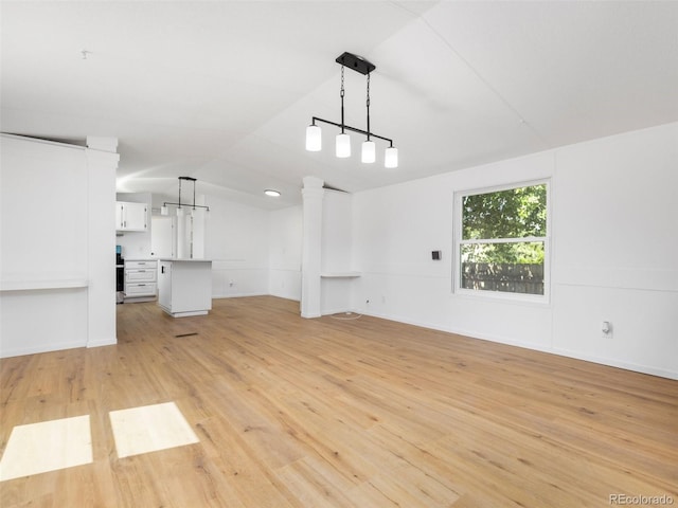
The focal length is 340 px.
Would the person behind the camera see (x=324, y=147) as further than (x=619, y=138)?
Yes

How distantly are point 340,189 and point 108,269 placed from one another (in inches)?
157

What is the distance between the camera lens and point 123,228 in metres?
7.56

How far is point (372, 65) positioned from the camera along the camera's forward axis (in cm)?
288

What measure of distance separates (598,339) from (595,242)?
3.24 ft

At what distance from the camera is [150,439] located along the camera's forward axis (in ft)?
6.67

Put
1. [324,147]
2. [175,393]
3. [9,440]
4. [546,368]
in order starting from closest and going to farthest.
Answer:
1. [9,440]
2. [175,393]
3. [546,368]
4. [324,147]

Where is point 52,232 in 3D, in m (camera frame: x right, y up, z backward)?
(-3.20, 0.24, -3.85)

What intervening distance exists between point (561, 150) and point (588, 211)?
0.73 metres

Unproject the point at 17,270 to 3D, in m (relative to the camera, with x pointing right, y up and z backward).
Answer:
(-3.42, -0.17, -3.66)

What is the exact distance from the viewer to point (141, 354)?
3.79 m

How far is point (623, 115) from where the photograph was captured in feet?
10.1

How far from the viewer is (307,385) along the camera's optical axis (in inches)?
115

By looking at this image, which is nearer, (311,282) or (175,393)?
(175,393)

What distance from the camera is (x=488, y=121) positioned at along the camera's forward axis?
3.48m

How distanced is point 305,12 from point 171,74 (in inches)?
53.2

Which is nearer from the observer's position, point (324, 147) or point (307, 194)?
point (324, 147)

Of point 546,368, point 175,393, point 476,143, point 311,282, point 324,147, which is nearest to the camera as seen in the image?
point 175,393

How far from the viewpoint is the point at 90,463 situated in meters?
1.80

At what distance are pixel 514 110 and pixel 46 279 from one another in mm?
5185

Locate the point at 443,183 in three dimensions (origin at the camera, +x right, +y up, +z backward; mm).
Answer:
(1532, 1034, -5055)

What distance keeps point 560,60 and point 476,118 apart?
37.5 inches

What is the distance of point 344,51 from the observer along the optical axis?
273cm
